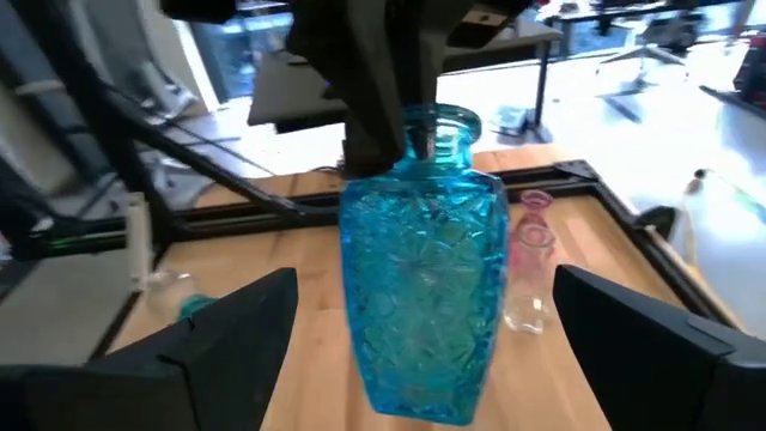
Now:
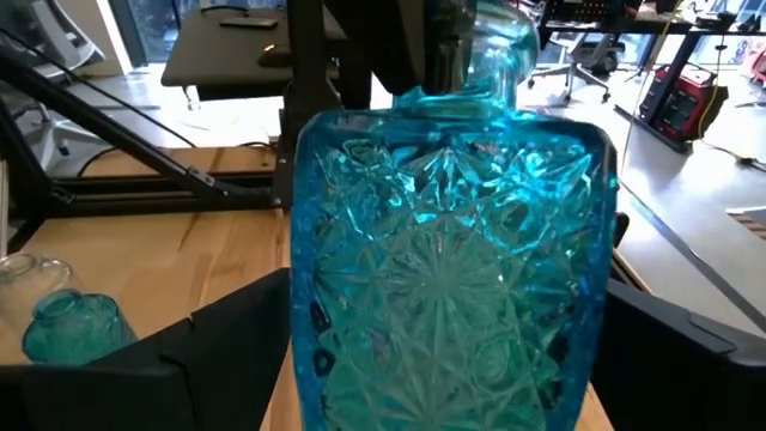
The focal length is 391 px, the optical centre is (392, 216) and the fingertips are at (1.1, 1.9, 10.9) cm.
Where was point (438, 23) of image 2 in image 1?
[414, 120]
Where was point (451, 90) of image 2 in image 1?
[427, 156]
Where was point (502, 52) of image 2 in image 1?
[457, 131]
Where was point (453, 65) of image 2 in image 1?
[427, 143]
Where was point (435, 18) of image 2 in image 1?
[411, 118]
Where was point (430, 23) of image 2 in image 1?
[406, 121]
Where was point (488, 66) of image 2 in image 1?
[449, 140]
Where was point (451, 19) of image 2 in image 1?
[422, 119]
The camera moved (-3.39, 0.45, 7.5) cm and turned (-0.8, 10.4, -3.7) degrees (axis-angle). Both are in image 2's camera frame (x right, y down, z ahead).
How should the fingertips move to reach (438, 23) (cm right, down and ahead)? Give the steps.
In image 1: (414, 120)
Lens distortion: small
With the camera's turn undone = (414, 120) rotated by (0.8, -10.4, 3.7) degrees = (349, 113)
Shift in y = 113 − 23 = 90 px
Pixels from centre = 113 − 216 = -103 px
Depth = (focal length × move down − pixels from centre × move ahead) ÷ shift = (391 × 0.45 − (-103) × 7.5) ÷ 90 = (175.95 − (-772.5)) ÷ 90 = 948.45 ÷ 90 = 10.5 cm
Right of the camera = (x − centre x) × depth ÷ focal length = (438 − 392) × 10.5 ÷ 391 = 1.2 cm
Down from the camera = (y − centre y) × depth ÷ focal length = (23 − 216) × 10.5 ÷ 391 = -5.2 cm
Offset = (right, down, depth) − fingertips = (1.2, -5.2, 10.5) − (1.1, 1.9, 10.9) = (0.1, -7.1, -0.4) cm
Between the fingers? no
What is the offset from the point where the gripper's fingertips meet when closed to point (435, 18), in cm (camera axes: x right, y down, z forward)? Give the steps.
In image 1: (411, 118)
Lens distortion: small
With the camera's turn undone = (411, 118) rotated by (0.8, -10.4, 3.7) degrees = (346, 111)
Shift in y = 111 − 18 = 93 px
Pixels from centre = 111 − 216 = -105 px
Depth = (focal length × move down − pixels from centre × move ahead) ÷ shift = (391 × 0.45 − (-105) × 7.5) ÷ 93 = (175.95 − (-787.5)) ÷ 93 = 963.45 ÷ 93 = 10.4 cm
Right of the camera = (x − centre x) × depth ÷ focal length = (435 − 392) × 10.4 ÷ 391 = 1.1 cm
Down from the camera = (y − centre y) × depth ÷ focal length = (18 − 216) × 10.4 ÷ 391 = -5.3 cm
Offset = (right, down, depth) − fingertips = (1.1, -5.3, 10.4) − (1.1, 1.9, 10.9) = (0.0, -7.2, -0.5) cm
Between the fingers? no
